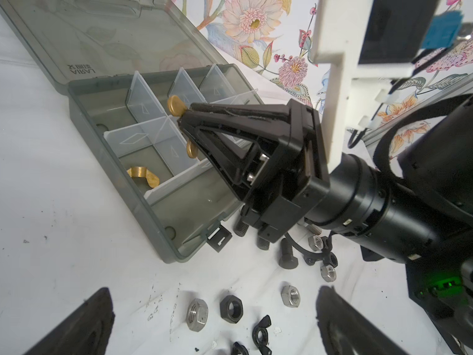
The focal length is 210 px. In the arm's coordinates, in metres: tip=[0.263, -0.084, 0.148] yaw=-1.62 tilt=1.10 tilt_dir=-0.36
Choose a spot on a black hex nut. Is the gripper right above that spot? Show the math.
Black hex nut: at (232, 315)
Where the gripper would land: (136, 309)
Error right in the picture: about 0.108 m
Error up in the picture: about -0.006 m
Picture right, in the arm's axes = (cos(yaw), sin(yaw)) = (cos(-1.62), sin(-1.62)) = (-0.049, -0.999)
Picture up, in the arm's axes = (-sin(yaw), cos(yaw)) = (0.999, -0.049)
Move = error right * picture right + error up * picture up = 0.108 * (-0.049, -0.999) + (-0.006) * (0.999, -0.049) = (-0.011, -0.108) m
Goal = tip + move = (0.263, -0.084) + (-0.011, -0.108) = (0.252, -0.192) m
Length of the move = sqrt((-0.011)^2 + (-0.108)^2) = 0.109 m
Lined up (within 0.02 m)? 0.109 >= 0.02, so no
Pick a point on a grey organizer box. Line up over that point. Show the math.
Grey organizer box: at (104, 63)
Where the gripper would land: (136, 309)
Error right in the picture: about -0.096 m
Error up in the picture: about 0.273 m
Picture right, in the arm's axes = (cos(yaw), sin(yaw)) = (cos(-1.62), sin(-1.62)) = (-0.049, -0.999)
Picture up, in the arm's axes = (-sin(yaw), cos(yaw)) = (0.999, -0.049)
Move = error right * picture right + error up * picture up = -0.096 * (-0.049, -0.999) + 0.273 * (0.999, -0.049) = (0.277, 0.083) m
Goal = tip + move = (0.263, -0.084) + (0.277, 0.083) = (0.540, -0.001) m
Length of the move = sqrt(0.277^2 + 0.083^2) = 0.289 m
Already lined up (within 0.02 m)? 0.289 >= 0.02, so no
